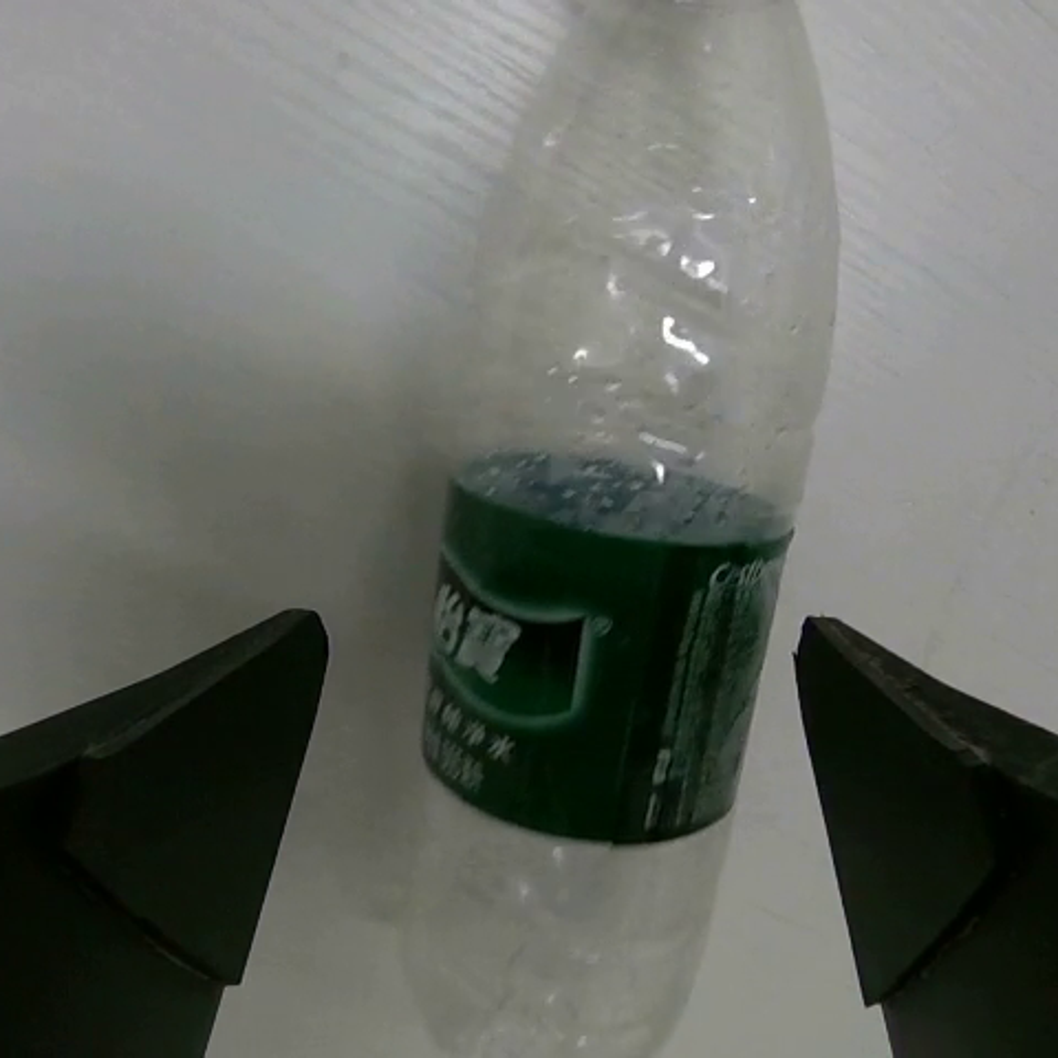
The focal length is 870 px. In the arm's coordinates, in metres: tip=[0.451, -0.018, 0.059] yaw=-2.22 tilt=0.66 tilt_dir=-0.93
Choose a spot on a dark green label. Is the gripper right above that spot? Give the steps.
Dark green label: at (600, 616)
Going straight down, the gripper lands at: (556, 634)
Gap right in the picture ≈ 0.005 m
Gap up in the picture ≈ 0.008 m
Picture right, in the arm's axes = (cos(yaw), sin(yaw)) = (cos(-2.22), sin(-2.22)) = (-0.605, -0.797)
Picture up, in the arm's axes = (-sin(yaw), cos(yaw)) = (0.797, -0.605)
Move = gap right × picture right + gap up × picture up = 0.005 × (-0.605, -0.797) + 0.008 × (0.797, -0.605) = (0.003, -0.009) m
Goal = tip + move = (0.451, -0.018) + (0.003, -0.009) = (0.454, -0.027) m
Distance to move = √(0.003² + (-0.009)²) = 0.009 m
Lined up (within 0.02 m)? 0.009 < 0.02, so yes
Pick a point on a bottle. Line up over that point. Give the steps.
Bottle: at (644, 375)
Going straight down, the gripper lands at: (556, 634)
Gap right in the picture ≈ 0.025 m
Gap up in the picture ≈ 0.042 m
Picture right, in the arm's axes = (cos(yaw), sin(yaw)) = (cos(-2.22), sin(-2.22)) = (-0.605, -0.797)
Picture up, in the arm's axes = (-sin(yaw), cos(yaw)) = (0.797, -0.605)
Move = gap right × picture right + gap up × picture up = 0.025 × (-0.605, -0.797) + 0.042 × (0.797, -0.605) = (0.018, -0.045) m
Goal = tip + move = (0.451, -0.018) + (0.018, -0.045) = (0.469, -0.063) m
Distance to move = √(0.018² + (-0.045)²) = 0.048 m
Lined up before the move (within 0.02 m)? 0.048 ≥ 0.02, so no
